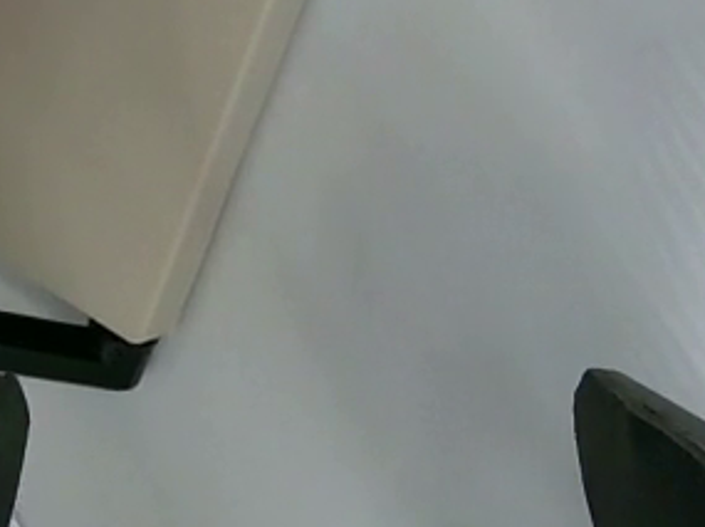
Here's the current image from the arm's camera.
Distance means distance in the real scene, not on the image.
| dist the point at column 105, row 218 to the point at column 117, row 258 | 0.6 in |
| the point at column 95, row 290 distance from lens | 13.1 in |
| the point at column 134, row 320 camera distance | 13.0 in |
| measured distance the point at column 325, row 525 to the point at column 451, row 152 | 5.6 in |
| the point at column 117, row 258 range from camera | 12.9 in |
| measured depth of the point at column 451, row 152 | 12.2 in |
